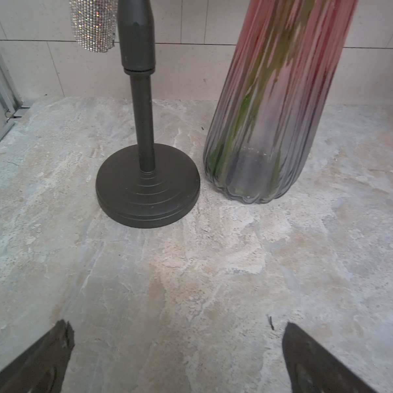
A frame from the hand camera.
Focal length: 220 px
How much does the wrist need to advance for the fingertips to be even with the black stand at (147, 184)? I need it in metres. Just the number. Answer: 0.147
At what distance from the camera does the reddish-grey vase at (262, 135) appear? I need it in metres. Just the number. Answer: 0.190
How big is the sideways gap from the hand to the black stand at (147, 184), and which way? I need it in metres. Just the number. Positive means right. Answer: -0.035
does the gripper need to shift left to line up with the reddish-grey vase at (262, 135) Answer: No.
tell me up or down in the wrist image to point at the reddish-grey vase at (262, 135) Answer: up
